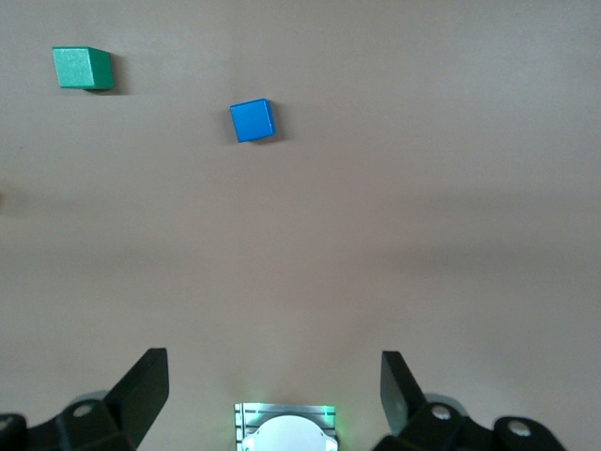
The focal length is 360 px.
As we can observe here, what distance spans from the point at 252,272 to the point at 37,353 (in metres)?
0.445

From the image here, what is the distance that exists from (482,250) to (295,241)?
304 mm

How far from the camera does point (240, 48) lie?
19.97 inches

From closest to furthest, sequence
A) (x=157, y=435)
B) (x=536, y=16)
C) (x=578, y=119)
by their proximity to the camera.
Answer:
(x=536, y=16) → (x=578, y=119) → (x=157, y=435)

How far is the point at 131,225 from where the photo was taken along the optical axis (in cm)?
59.0

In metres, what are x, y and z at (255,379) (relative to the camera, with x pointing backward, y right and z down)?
(-0.675, -0.088, 0.283)

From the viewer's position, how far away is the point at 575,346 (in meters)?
0.637

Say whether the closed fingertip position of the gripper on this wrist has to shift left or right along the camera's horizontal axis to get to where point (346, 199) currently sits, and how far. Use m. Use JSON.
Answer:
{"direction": "right", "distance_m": 0.078}

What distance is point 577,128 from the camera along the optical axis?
52.7 centimetres

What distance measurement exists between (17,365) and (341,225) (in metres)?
0.664

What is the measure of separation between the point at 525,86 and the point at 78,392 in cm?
93.2

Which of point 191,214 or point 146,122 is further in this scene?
point 191,214

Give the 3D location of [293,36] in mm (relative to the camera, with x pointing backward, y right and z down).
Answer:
(-501, -13, -265)

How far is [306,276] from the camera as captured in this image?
61.0 cm

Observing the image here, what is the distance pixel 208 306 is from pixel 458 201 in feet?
1.478

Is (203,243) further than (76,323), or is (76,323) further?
(76,323)

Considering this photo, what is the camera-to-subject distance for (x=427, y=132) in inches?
21.06

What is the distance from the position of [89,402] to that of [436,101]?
539 mm

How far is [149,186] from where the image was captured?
57.0 cm

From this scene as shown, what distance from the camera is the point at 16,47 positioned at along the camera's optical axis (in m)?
0.513

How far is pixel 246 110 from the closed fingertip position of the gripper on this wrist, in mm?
394

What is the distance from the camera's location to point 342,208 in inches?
22.56

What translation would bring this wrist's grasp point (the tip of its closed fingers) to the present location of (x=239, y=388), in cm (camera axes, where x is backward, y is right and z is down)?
(-51.9, -10.8, 24.5)

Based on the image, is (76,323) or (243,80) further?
(76,323)

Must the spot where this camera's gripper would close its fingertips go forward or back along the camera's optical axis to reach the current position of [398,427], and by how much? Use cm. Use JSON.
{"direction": "back", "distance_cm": 4.2}

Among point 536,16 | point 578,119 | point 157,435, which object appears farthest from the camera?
point 157,435

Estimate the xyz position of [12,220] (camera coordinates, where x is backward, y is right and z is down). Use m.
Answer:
(-0.592, -0.478, -0.011)
